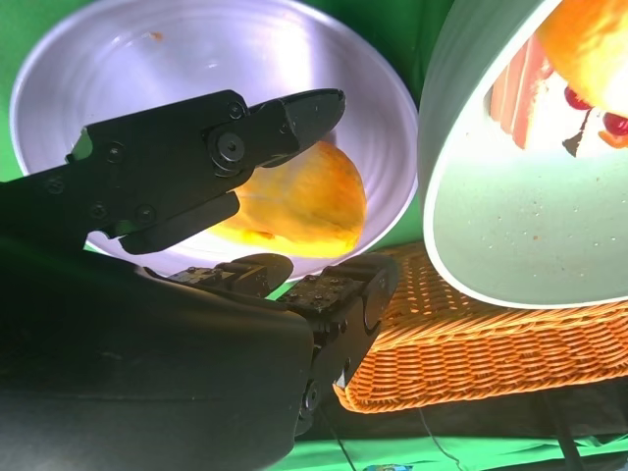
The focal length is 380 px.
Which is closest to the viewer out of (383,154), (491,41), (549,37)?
(491,41)

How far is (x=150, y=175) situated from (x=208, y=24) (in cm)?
11.6

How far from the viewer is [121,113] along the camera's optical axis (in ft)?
0.607

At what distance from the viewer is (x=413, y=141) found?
20.1 centimetres

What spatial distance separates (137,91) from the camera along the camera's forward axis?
178mm

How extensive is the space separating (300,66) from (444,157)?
101mm

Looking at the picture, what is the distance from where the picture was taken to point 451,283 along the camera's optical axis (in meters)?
0.156

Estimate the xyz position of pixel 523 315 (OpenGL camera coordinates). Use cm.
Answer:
(11.8, -4.7, -21.9)

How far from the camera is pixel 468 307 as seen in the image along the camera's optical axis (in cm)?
23.1

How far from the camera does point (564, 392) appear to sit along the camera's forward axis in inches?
28.00

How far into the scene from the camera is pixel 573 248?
0.681 ft

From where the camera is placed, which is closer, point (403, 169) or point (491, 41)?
point (491, 41)

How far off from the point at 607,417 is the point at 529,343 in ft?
1.617

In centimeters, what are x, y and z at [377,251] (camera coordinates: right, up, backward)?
(4.4, -1.3, -29.8)

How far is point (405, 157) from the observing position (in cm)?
21.1

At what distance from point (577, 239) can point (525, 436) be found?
2.120ft

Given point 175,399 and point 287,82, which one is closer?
point 175,399

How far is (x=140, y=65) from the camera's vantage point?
0.169 meters

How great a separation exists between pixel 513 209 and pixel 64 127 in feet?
0.753

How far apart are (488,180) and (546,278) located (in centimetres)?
5.9

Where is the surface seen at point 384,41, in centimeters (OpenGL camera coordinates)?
(2.9, 8.7, -17.0)

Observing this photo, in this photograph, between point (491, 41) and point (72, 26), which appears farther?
point (72, 26)

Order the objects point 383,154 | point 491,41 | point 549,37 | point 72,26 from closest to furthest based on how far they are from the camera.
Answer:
point 491,41, point 549,37, point 72,26, point 383,154
